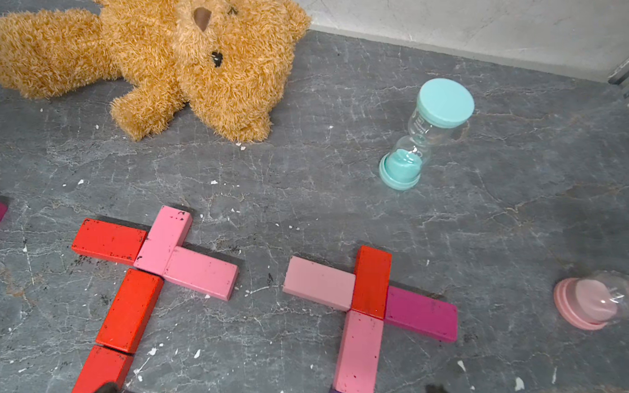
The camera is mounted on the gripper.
**Which sits in front relative to the camera, pixel (130,96) or pixel (290,95)?**
Pixel (130,96)

**Distance from pixel (186,234) to pixel (290,95), in millimetres?**
206mm

**Order pixel (9,278) and pixel (529,19) by distance to the camera: which is closest?**
Pixel (9,278)

